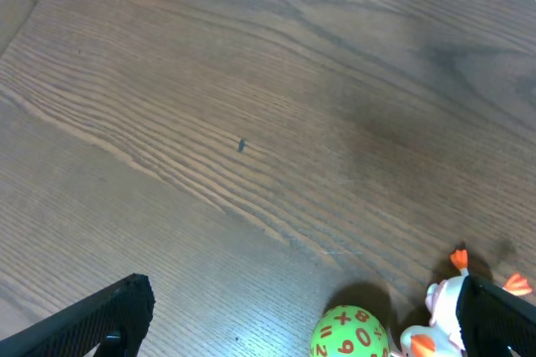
What direction, left or right, puts the gripper in line with the ball at (348, 333)? Tell me briefly.

Going by the photo, right.

Does the bird at (441, 312) sit on the left-hand side of the gripper in this picture?

no

From the end effector's own viewpoint, up or down to point at the ball at (348, 333)? Tell me briefly.

Looks like down.

